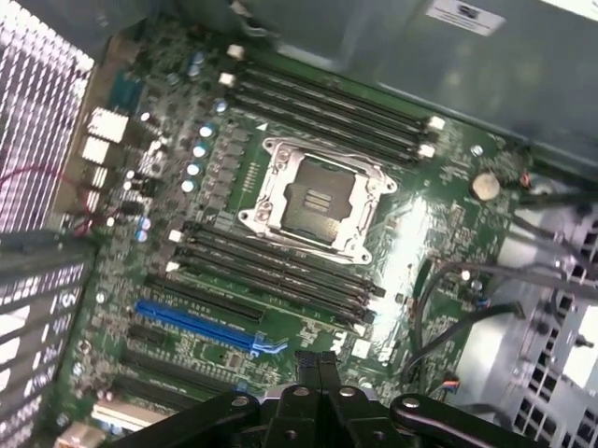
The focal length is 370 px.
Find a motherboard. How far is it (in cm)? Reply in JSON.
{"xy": [290, 200], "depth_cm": 27.0}
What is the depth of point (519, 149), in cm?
27.3
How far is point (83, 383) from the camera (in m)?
0.278
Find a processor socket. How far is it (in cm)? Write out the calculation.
Pixel: (320, 193)
Edges: (262, 183), (373, 215)
Size in the image = sqrt((373 - 262)**2 + (215 - 183)**2) = 116 px
True size ~ 8.4 cm
Distance = focal length * true size / size in the image = 370 * 8.4 / 116 = 26.8 cm
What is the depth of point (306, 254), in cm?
27.3
